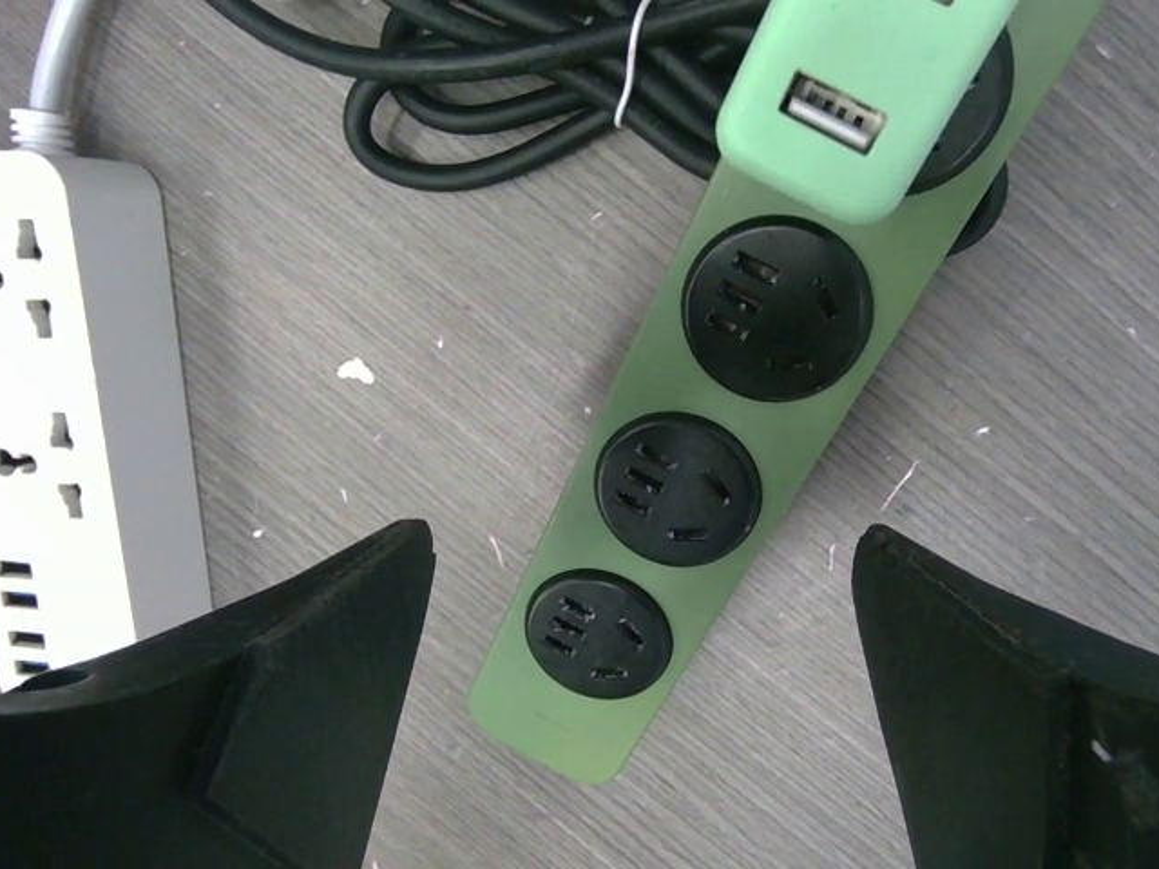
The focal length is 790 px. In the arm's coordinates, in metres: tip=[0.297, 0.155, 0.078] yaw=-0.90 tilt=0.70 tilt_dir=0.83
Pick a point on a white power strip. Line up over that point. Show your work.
White power strip: at (35, 227)
Where the gripper would land: (650, 508)
Offset right in the image ≈ -0.156 m
Offset up in the image ≈ 0.062 m
Image right, in the arm's axes = (cos(yaw), sin(yaw)) = (cos(-0.90), sin(-0.90)) = (0.622, -0.783)
Image up, in the arm's axes = (-sin(yaw), cos(yaw)) = (0.783, 0.622)
Move = offset right · image right + offset up · image up = -0.156 · (0.622, -0.783) + 0.062 · (0.783, 0.622) = (-0.048, 0.161) m
Goal = tip + move = (0.297, 0.155) + (-0.048, 0.161) = (0.249, 0.316) m
Distance to move = √((-0.048)² + 0.161²) = 0.168 m
Lined up already (within 0.02 m)? 0.168 ≥ 0.02, so no
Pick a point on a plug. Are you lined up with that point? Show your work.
Plug: at (855, 76)
Where the gripper would land: (650, 508)
Offset right in the image ≈ 0.033 m
Offset up in the image ≈ 0.071 m
Image right, in the arm's axes = (cos(yaw), sin(yaw)) = (cos(-0.90), sin(-0.90)) = (0.622, -0.783)
Image up, in the arm's axes = (-sin(yaw), cos(yaw)) = (0.783, 0.622)
Move = offset right · image right + offset up · image up = 0.033 · (0.622, -0.783) + 0.071 · (0.783, 0.622) = (0.076, 0.018) m
Goal = tip + move = (0.297, 0.155) + (0.076, 0.018) = (0.373, 0.173) m
Distance to move = √(0.076² + 0.018²) = 0.078 m
Lined up (within 0.02 m)? 0.078 ≥ 0.02, so no
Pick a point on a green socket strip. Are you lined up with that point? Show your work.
Green socket strip: at (578, 732)
Where the gripper would land: (650, 508)
Offset right in the image ≈ -0.020 m
Offset up in the image ≈ -0.066 m
Image right, in the arm's axes = (cos(yaw), sin(yaw)) = (cos(-0.90), sin(-0.90)) = (0.622, -0.783)
Image up, in the arm's axes = (-sin(yaw), cos(yaw)) = (0.783, 0.622)
Move = offset right · image right + offset up · image up = -0.020 · (0.622, -0.783) + (-0.066) · (0.783, 0.622) = (-0.064, -0.025) m
Goal = tip + move = (0.297, 0.155) + (-0.064, -0.025) = (0.233, 0.130) m
Distance to move = √((-0.064)² + (-0.025)²) = 0.069 m
Lined up (within 0.02 m)? 0.069 ≥ 0.02, so no
